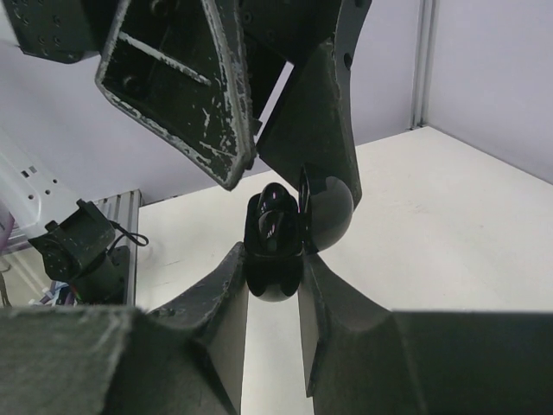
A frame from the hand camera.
The image puts pixel (260,397) at a depth of 0.349 meters.
Pixel (258,326) lies at roughly 0.421 meters from the camera.
Seen from the camera, pixel (537,103) lies at a depth of 0.577 meters.
The vector from pixel (181,263) to pixel (27,15) has a length of 0.382 meters.
In camera coordinates, pixel (27,15) has a depth of 0.219 meters.
Out of pixel (116,170) and pixel (10,92), closest to the camera is pixel (10,92).
Along the camera's viewing axis, pixel (181,263) is 0.537 meters out.
